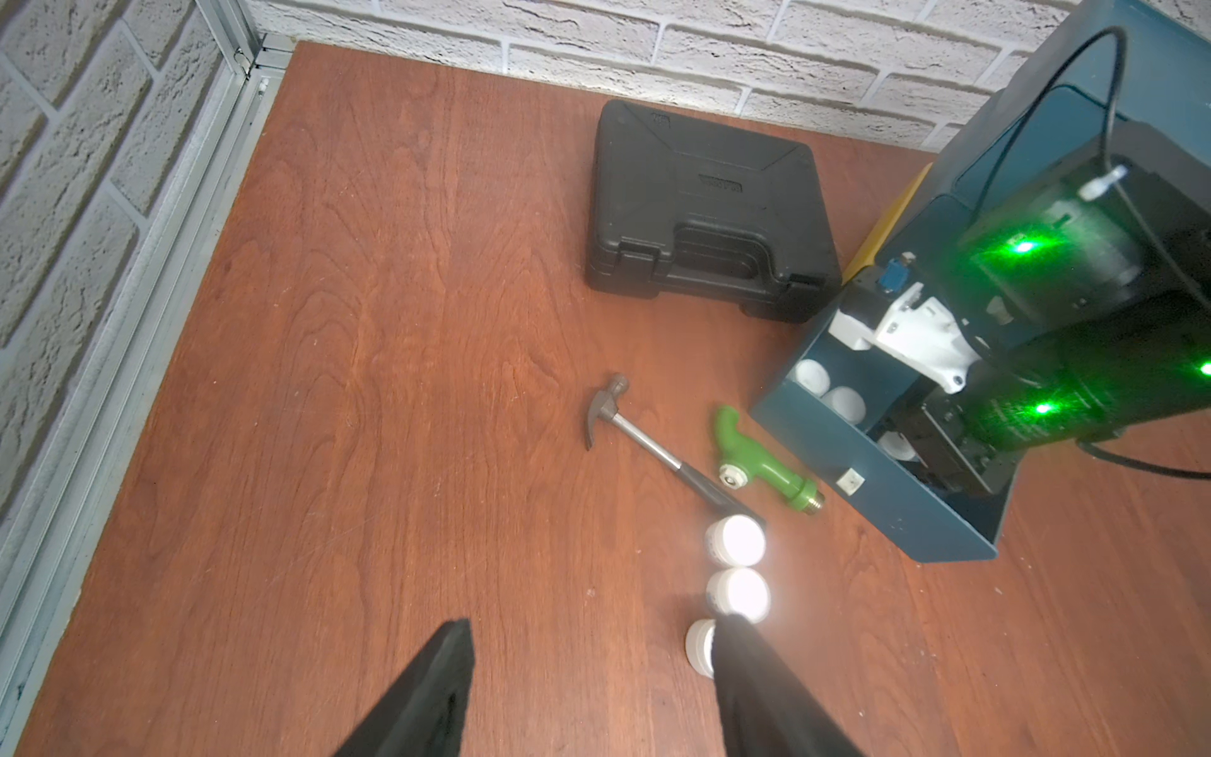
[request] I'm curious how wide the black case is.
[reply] 22.3cm
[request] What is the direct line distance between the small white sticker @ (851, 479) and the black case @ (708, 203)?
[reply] 25.5cm
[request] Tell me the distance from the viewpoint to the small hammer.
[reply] 34.8cm
